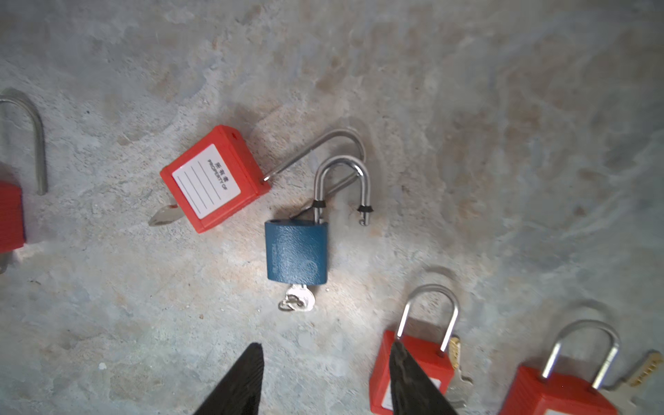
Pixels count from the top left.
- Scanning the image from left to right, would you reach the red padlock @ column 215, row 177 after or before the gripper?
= before
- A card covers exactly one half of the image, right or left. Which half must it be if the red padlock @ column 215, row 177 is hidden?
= left
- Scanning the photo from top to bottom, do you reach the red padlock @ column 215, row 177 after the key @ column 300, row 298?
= no
